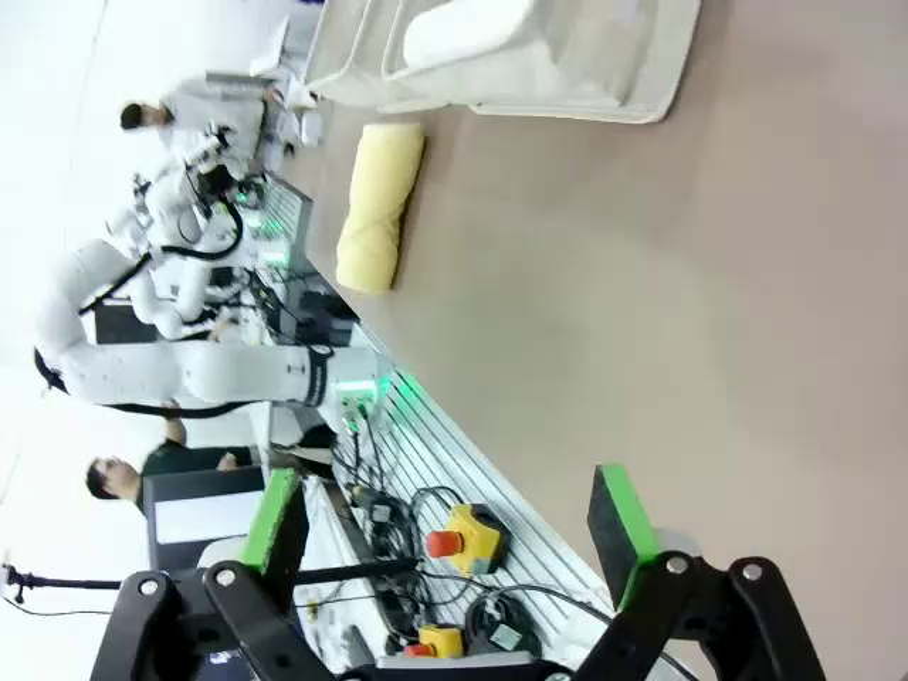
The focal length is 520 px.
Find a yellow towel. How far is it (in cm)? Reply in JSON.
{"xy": [389, 152], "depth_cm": 59.4}
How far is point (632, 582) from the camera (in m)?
0.10
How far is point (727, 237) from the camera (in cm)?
27.8
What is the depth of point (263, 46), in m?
3.27
